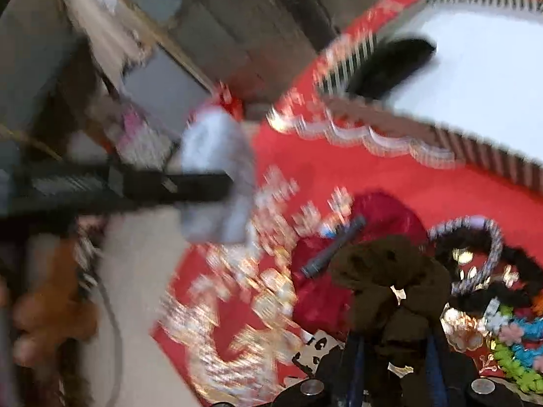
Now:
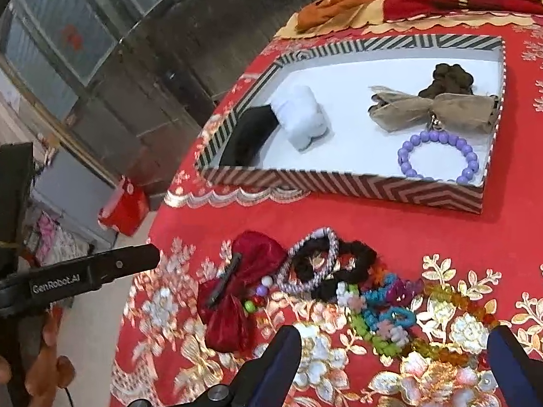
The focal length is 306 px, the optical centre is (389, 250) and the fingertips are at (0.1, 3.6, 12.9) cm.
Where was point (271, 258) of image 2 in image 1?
[405, 236]
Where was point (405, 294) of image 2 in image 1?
out of view
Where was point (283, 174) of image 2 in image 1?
[441, 133]
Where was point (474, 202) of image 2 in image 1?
out of view
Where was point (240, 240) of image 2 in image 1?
[368, 200]
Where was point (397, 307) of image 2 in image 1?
out of view
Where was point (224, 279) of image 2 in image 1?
[335, 243]
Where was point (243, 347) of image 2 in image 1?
[339, 335]
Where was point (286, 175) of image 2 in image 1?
[443, 134]
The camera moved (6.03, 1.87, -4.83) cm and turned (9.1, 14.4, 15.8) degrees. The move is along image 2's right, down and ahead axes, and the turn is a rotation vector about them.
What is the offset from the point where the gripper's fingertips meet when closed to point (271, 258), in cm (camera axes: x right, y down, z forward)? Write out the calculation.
Match in image 1: (405, 236)
Lens distortion: too large to triangulate
Estimated depth ≈ 23.5 cm
Right of the camera ≈ -9.6 cm
Down from the camera ≈ 0.7 cm
From the fingertips = (right, down, depth) − fingertips = (-9.6, 0.7, 23.5) − (0.1, 3.6, 12.9) = (-9.7, -2.9, 10.6) cm
Between the fingers? no
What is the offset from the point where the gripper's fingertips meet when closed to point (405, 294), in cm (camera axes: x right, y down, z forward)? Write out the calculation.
Match in image 1: out of view, so can't triangulate
Estimated depth ≈ 20.6 cm
Right of the camera = (x − centre x) × depth / focal length = (405 − 389) × 20.6 / 306 = 1.1 cm
Down from the camera = (y − centre y) × depth / focal length = (294 − 250) × 20.6 / 306 = 3.0 cm
From the fingertips = (right, down, depth) − fingertips = (1.1, 3.0, 20.6) − (0.1, 3.6, 12.9) = (1.0, -0.6, 7.7) cm
Between the fingers? no
